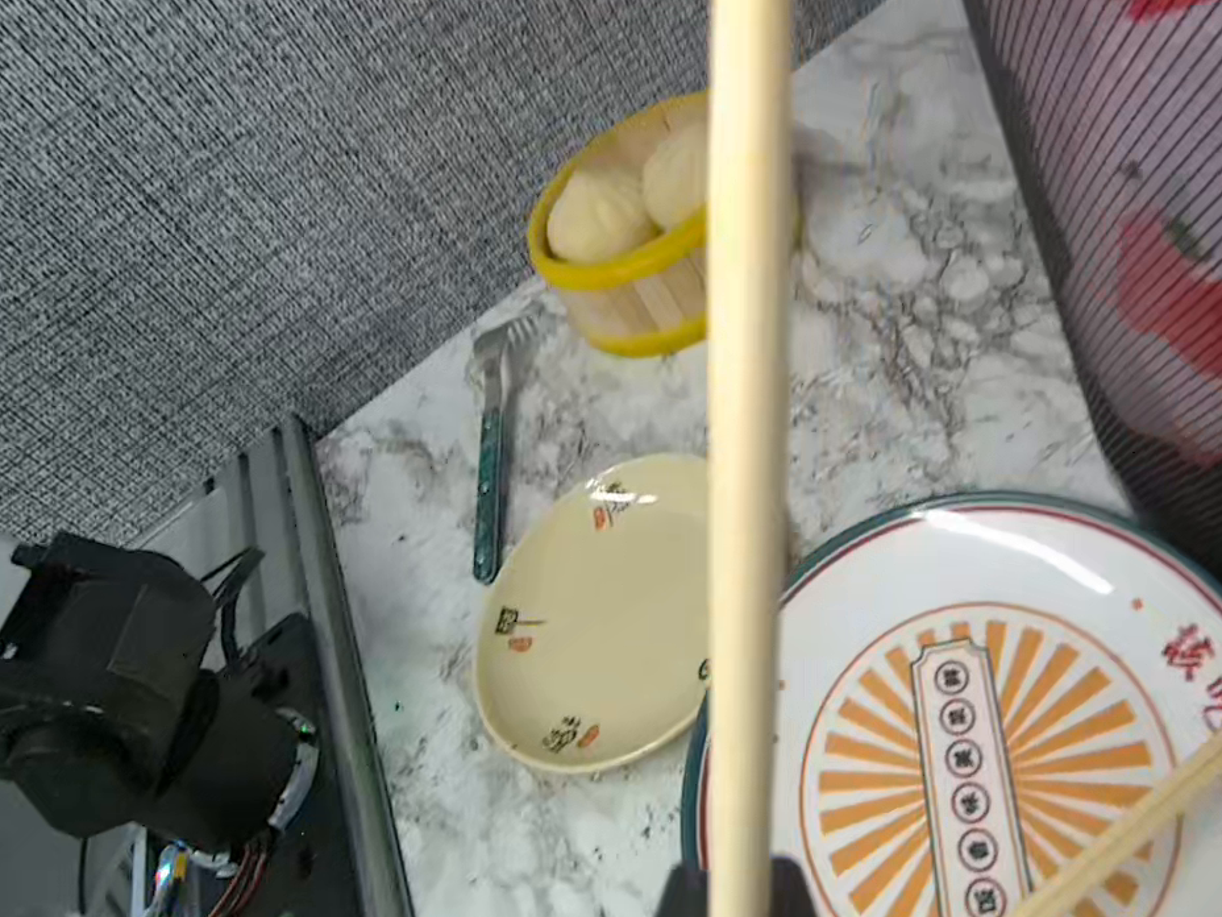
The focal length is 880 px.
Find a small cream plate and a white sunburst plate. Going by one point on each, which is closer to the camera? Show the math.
Small cream plate: pixel (589, 671), depth ≈ 40.2 cm
White sunburst plate: pixel (1010, 654), depth ≈ 32.2 cm
Comparison: 32.2 < 40.2
Closer: white sunburst plate
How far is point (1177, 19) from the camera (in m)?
0.173
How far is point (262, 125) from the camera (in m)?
0.601
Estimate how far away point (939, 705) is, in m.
0.321
